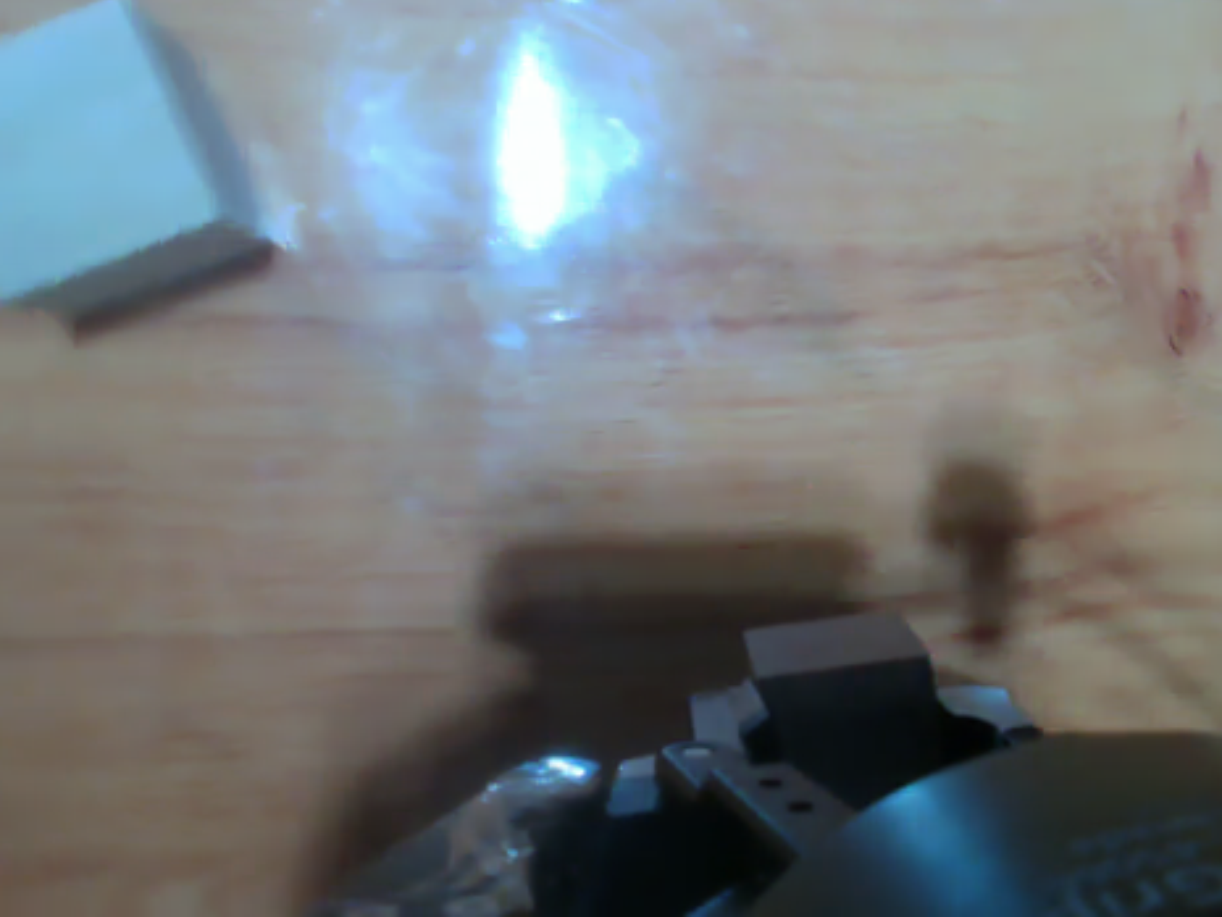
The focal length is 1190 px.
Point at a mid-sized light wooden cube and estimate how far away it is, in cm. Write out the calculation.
Location: (64, 127)
Endpoints: (27, 30), (136, 300)
Size in the image = √((136 - 27)² + (300 - 30)²) = 291 px
Physical size ≈ 6.5 cm
Distance = focal length × physical size / size in the image = 1190 × 6.5 / 291 = 26.6 cm
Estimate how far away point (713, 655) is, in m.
0.31
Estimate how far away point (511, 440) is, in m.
0.30
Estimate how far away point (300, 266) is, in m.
0.30
